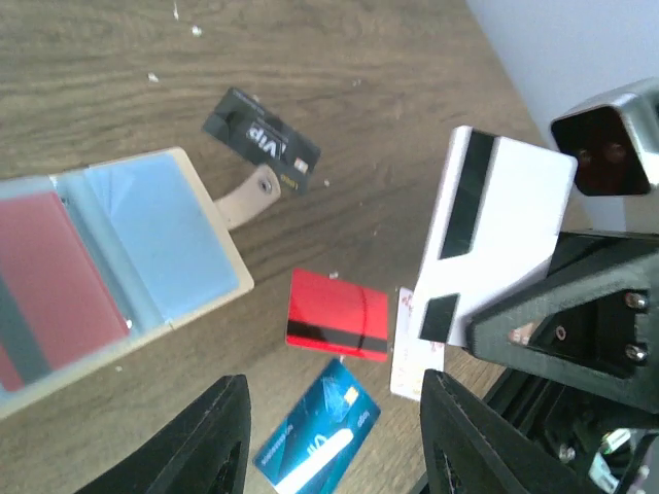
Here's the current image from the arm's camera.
If you listed the objects in the order a Hebrew reader scans a line, which comes last, the white striped card at x=505, y=220 or the black card at x=263, y=139? Format: JSON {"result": "the black card"}
With left and right reversed by mistake, which of the white striped card at x=505, y=220 or the red striped card at x=339, y=314 would be picked as 'the one on the left'? Format: JSON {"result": "the white striped card"}
Would a line sliding down from the top of the photo reach the black card at x=263, y=139 before the red striped card at x=339, y=314? Format: JSON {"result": "yes"}
